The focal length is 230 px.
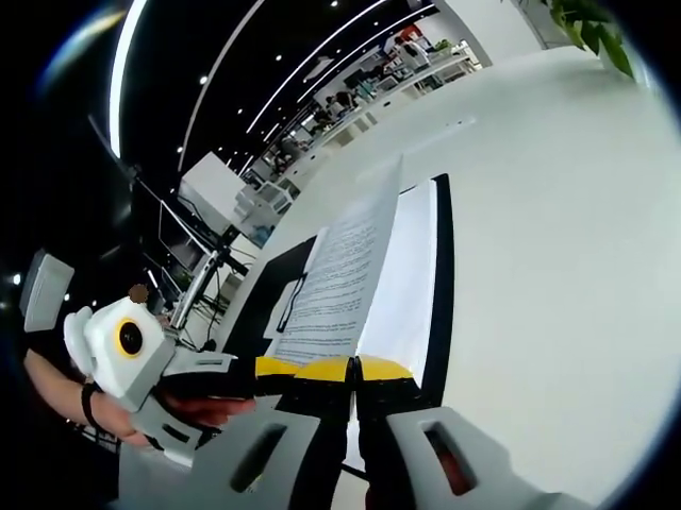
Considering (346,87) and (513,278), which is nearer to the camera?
(513,278)

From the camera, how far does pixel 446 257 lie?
17.7cm

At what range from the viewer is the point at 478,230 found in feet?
0.557

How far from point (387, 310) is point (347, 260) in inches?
4.29

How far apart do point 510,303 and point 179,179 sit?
535.5 centimetres

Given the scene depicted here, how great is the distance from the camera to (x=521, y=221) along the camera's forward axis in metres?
0.139

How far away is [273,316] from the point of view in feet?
1.111

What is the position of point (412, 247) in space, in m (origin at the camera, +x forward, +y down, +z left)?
(0.208, -0.012, -0.060)

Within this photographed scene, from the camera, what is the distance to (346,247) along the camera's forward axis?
29.3 centimetres

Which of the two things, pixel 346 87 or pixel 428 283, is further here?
pixel 346 87

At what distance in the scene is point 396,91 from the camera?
172.2 centimetres

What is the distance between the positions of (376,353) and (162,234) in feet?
2.973

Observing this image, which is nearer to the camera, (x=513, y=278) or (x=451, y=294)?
(x=513, y=278)

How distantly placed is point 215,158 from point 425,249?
538.0 cm

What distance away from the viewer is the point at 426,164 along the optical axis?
0.313m

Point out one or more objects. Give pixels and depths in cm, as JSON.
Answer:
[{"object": "top page", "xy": [346, 267], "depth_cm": 26.4}]

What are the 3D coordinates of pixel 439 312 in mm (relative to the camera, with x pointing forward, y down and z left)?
(150, 38, -65)

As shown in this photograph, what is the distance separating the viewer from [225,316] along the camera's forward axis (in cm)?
59.1
